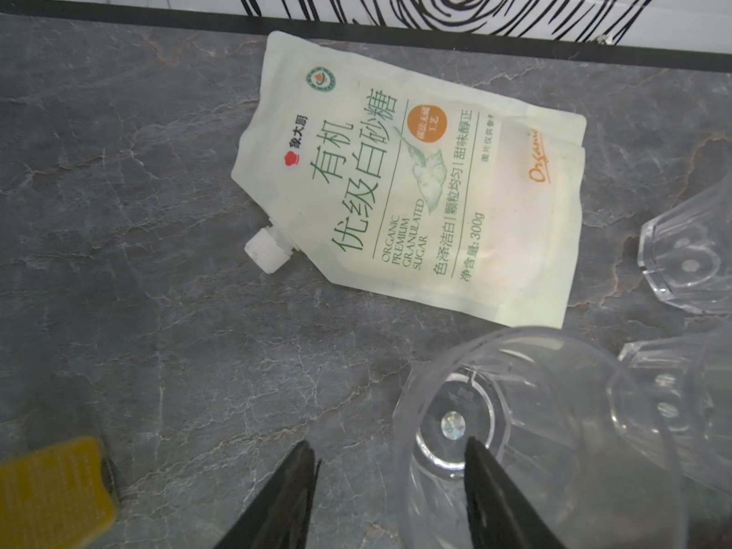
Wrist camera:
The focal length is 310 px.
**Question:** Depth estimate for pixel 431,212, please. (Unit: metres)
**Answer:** 0.178

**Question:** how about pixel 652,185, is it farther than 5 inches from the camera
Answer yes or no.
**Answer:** Yes.

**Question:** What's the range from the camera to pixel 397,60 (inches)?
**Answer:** 8.4

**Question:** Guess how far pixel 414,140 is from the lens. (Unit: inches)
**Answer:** 7.5

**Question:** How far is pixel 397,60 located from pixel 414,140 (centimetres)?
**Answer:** 6.5

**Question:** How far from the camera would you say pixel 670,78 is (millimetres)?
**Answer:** 219

